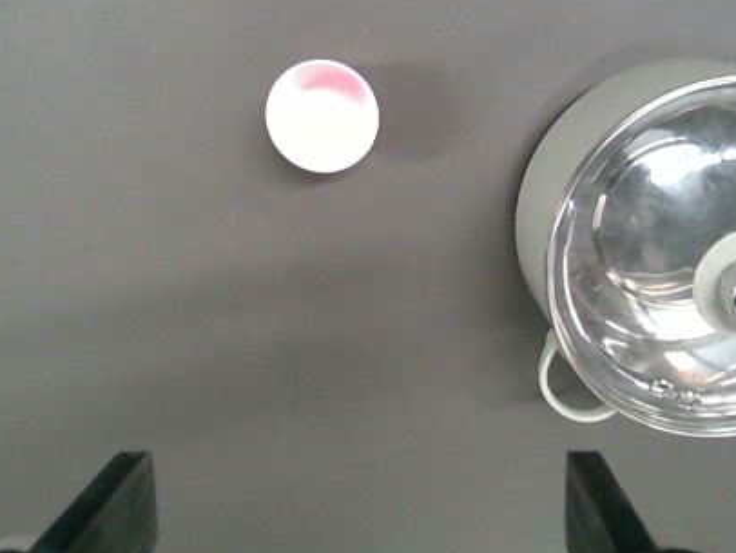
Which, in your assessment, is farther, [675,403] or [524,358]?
[524,358]

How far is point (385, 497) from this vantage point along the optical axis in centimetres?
66.9

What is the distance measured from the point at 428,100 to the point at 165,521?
46.3 centimetres

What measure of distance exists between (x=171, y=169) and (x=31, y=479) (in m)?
0.333

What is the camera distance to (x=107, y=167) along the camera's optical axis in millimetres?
574

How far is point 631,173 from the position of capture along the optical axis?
51.6cm

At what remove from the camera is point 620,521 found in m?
0.121

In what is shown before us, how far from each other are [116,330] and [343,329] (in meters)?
0.198

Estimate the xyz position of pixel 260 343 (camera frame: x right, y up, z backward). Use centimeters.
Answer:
(-9.4, -5.8, -62.1)

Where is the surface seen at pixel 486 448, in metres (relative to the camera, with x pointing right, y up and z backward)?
(0.109, -0.156, -0.648)

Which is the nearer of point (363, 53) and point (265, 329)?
point (363, 53)

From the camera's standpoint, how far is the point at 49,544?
0.122m

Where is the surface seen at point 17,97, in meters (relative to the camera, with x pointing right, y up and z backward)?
(-0.279, 0.143, -0.557)

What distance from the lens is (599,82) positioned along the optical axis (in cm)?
53.5

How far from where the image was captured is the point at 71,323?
2.038 ft

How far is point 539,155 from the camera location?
519mm

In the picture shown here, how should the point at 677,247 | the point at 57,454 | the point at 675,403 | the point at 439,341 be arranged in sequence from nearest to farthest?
the point at 675,403, the point at 677,247, the point at 439,341, the point at 57,454

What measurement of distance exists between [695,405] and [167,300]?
42.1 cm

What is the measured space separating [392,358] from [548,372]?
0.470 feet

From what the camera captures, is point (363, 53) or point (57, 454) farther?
point (57, 454)

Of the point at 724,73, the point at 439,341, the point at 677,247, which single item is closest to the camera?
the point at 724,73

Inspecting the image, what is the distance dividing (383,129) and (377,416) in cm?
25.7

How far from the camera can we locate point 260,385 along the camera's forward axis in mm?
635
